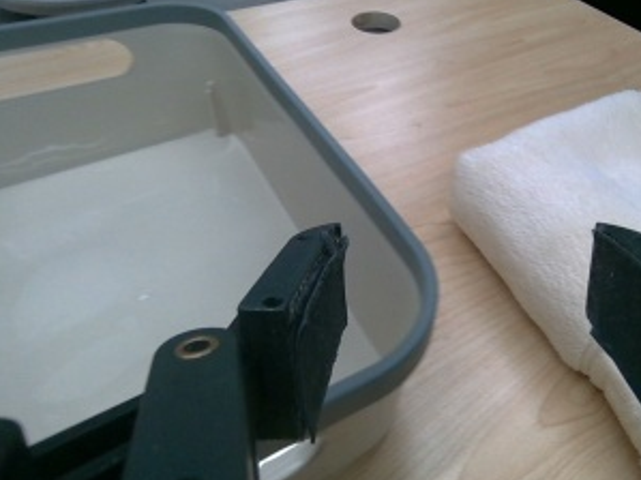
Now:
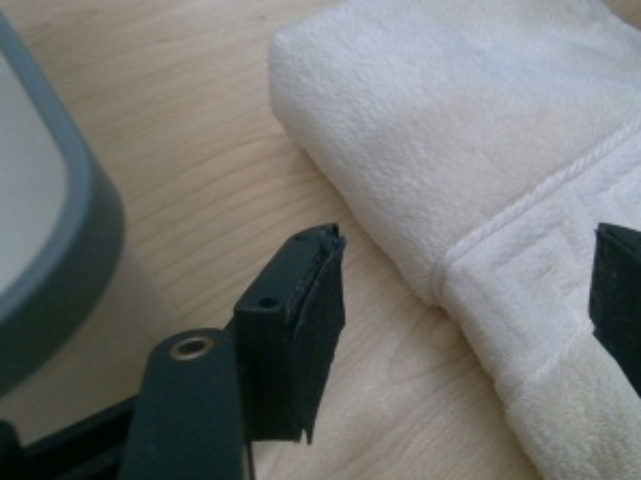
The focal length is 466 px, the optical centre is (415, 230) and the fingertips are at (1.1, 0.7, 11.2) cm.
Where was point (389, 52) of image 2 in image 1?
[553, 180]
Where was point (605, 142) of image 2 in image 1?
out of view
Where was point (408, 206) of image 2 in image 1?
[573, 295]
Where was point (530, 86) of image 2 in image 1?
out of view
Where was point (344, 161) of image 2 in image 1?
[518, 256]
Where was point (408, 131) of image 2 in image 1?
[573, 241]
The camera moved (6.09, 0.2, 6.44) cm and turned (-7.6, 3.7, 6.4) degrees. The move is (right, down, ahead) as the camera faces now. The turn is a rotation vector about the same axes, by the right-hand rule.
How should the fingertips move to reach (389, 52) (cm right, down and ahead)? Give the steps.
Match in image 1: (553, 180)
Lens distortion: small
With the camera's turn undone = (553, 180) rotated by (7.6, -3.7, -6.4) degrees = (514, 104)
Disparity in x = 514 - 389 = 125 px
Pixels from centre = 514 - 415 = 99 px
Depth = (focal length × move right - pixels from centre × move ahead) / disparity = (466 × 6.09 - 99 × 6.44) / 125 = (2837.94 - 637.56) / 125 = 2200.38 / 125 = 17.6 cm
Right of the camera = (x - centre x) × depth / focal length = (389 - 415) × 17.6 / 466 = -1.0 cm
Down from the camera = (y - centre y) × depth / focal length = (52 - 230) × 17.6 / 466 = -6.7 cm
Offset = (right, down, depth) - fingertips = (-1.0, -6.7, 17.6) - (1.1, 0.7, 11.2) = (-2.1, -7.4, 6.4) cm
Between the fingers? no
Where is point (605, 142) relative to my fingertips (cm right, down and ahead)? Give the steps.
Match in image 1: out of view, so can't triangulate
Depth ≈ 17.0 cm
Right of the camera = (x - centre x) × depth / focal length = (605 - 415) × 17.0 / 466 = 6.9 cm
Down from the camera = (y - centre y) × depth / focal length = (142 - 230) × 17.0 / 466 = -3.2 cm
Offset = (right, down, depth) - fingertips = (6.9, -3.2, 17.0) - (1.1, 0.7, 11.2) = (5.8, -3.9, 5.8) cm
Between the fingers? no
